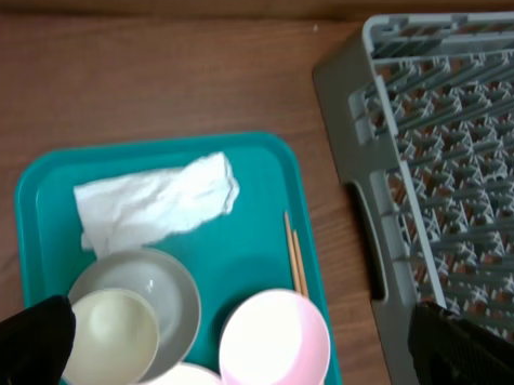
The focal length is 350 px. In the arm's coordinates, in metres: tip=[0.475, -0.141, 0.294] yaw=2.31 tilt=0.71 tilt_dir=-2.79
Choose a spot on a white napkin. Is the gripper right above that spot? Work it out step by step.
White napkin: pixel (140, 207)
Spot straight below the gripper: (157, 272)
Offset right in the picture: about -0.019 m
Offset up in the picture: about 0.065 m
Picture right, in the arm's axes = (cos(yaw), sin(yaw)) = (cos(2.31), sin(2.31)) = (-0.674, 0.739)
Picture up, in the arm's axes = (-sin(yaw), cos(yaw)) = (-0.739, -0.674)
Move = offset right * picture right + offset up * picture up = -0.019 * (-0.674, 0.739) + 0.065 * (-0.739, -0.674) = (-0.035, -0.058) m
Goal = tip + move = (0.475, -0.141) + (-0.035, -0.058) = (0.440, -0.199) m
Length of the move = sqrt((-0.035)^2 + (-0.058)^2) = 0.068 m
Lined up (within 0.02 m)? 0.068 >= 0.02, so no
